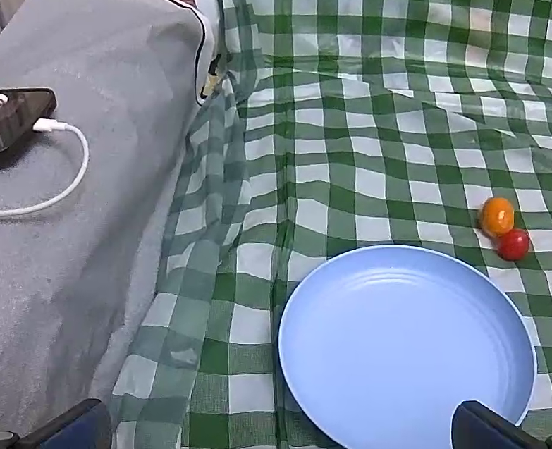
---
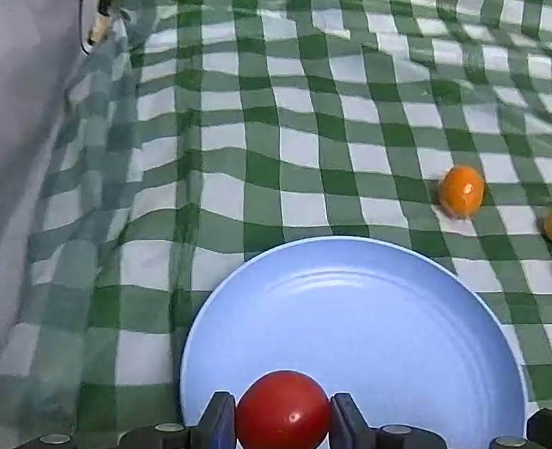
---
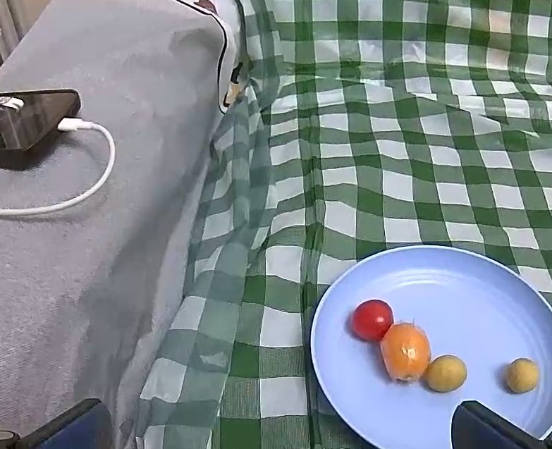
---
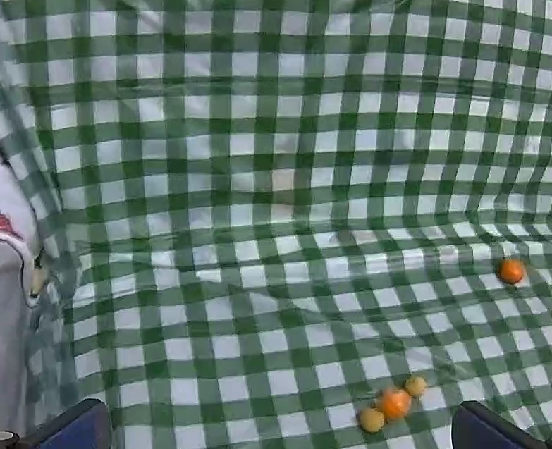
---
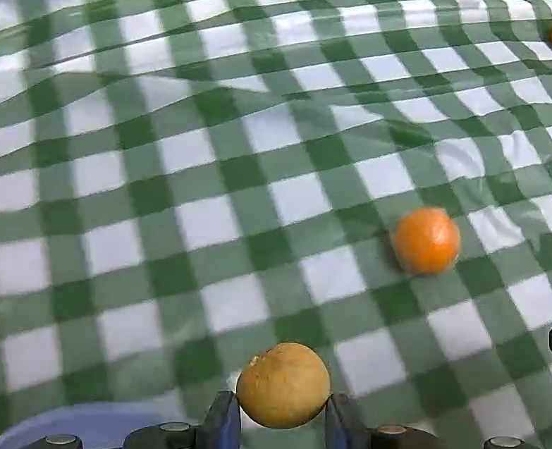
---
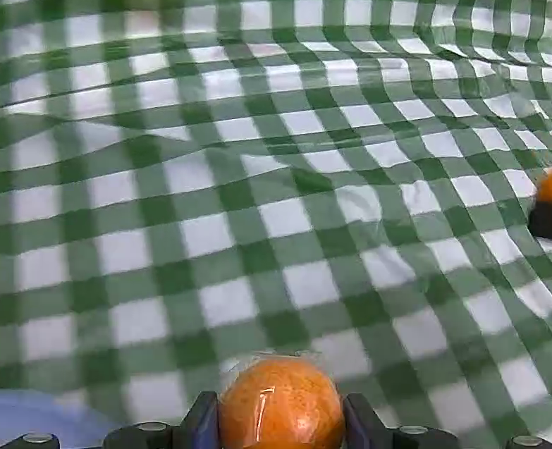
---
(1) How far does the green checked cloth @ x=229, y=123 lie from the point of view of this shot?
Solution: 0.455 metres
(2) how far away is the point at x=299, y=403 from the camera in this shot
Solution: 0.120 metres
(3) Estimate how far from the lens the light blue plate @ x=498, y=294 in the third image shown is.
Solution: 0.398 metres
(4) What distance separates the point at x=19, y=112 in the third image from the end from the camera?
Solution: 0.580 metres
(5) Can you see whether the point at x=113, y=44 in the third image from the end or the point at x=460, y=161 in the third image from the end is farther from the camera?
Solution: the point at x=460, y=161 in the third image from the end
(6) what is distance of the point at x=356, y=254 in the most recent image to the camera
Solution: 0.380 metres
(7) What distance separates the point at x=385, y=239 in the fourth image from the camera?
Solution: 0.794 metres
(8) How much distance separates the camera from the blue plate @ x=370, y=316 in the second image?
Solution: 0.315 metres
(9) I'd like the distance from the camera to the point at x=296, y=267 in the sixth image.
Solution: 0.366 metres
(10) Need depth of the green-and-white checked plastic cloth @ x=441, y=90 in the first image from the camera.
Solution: 0.657 metres
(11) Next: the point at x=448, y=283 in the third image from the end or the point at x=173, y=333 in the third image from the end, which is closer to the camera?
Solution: the point at x=173, y=333 in the third image from the end
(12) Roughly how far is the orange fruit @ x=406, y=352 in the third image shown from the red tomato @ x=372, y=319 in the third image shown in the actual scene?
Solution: 0.039 metres
